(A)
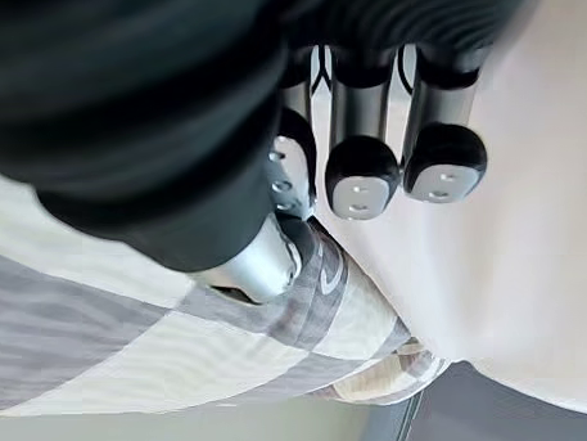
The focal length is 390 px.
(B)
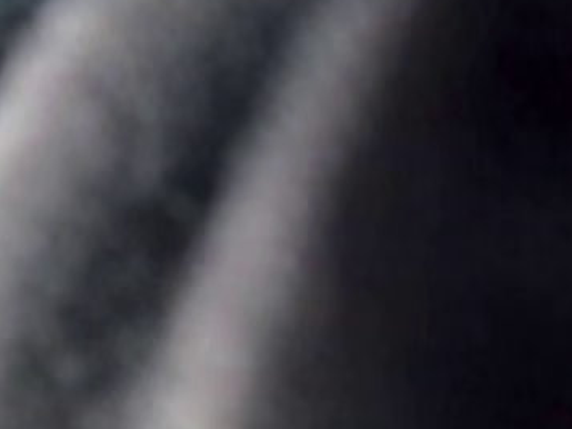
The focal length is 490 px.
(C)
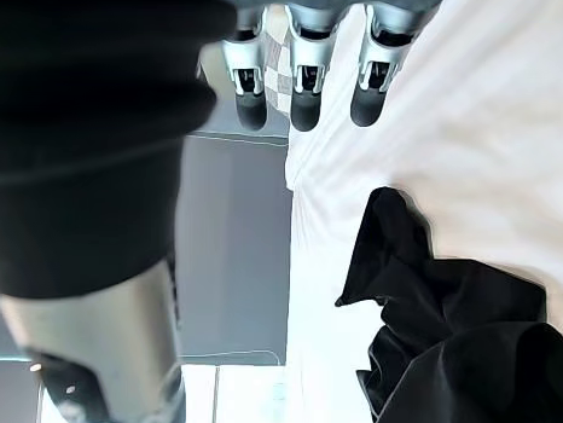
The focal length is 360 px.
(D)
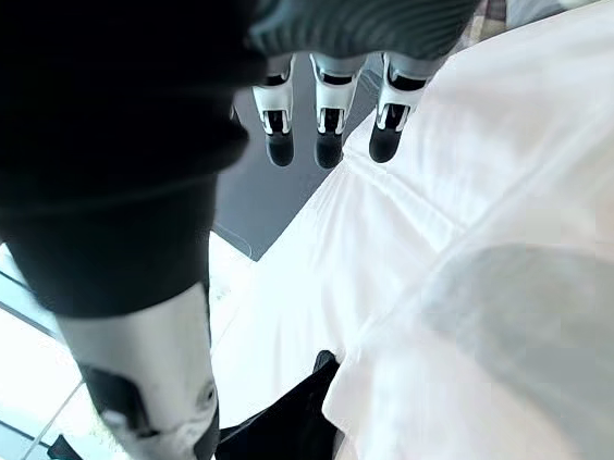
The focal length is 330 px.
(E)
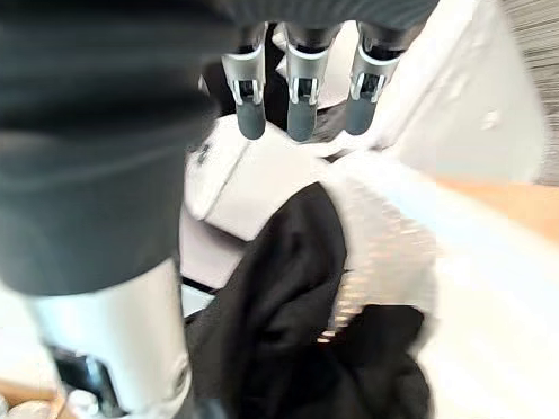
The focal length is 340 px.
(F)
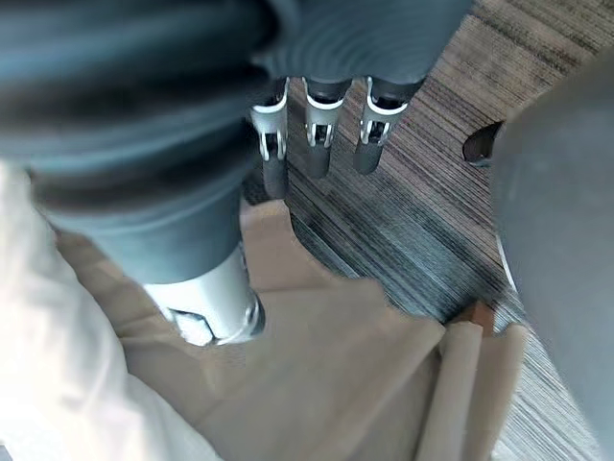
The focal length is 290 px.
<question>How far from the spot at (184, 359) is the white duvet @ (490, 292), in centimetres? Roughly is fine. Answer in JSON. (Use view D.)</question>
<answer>{"estimate_cm": 19}</answer>
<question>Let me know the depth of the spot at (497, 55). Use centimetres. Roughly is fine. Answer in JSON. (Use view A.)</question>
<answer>{"estimate_cm": 15}</answer>
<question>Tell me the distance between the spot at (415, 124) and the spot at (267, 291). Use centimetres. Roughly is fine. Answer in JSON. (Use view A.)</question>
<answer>{"estimate_cm": 6}</answer>
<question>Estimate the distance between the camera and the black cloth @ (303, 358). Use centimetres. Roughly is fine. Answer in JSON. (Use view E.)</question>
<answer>{"estimate_cm": 14}</answer>
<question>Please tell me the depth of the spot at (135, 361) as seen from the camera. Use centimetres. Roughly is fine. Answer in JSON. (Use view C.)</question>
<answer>{"estimate_cm": 7}</answer>
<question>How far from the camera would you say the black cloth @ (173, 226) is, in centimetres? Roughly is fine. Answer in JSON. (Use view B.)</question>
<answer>{"estimate_cm": 6}</answer>
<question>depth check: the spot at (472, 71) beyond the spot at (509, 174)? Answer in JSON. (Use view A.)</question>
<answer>{"estimate": false}</answer>
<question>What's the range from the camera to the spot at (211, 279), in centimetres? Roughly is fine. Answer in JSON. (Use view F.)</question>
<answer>{"estimate_cm": 9}</answer>
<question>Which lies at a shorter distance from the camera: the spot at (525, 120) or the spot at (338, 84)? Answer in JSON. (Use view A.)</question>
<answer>{"estimate": "spot at (338, 84)"}</answer>
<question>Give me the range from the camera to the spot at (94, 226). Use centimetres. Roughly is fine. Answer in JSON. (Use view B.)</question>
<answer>{"estimate_cm": 6}</answer>
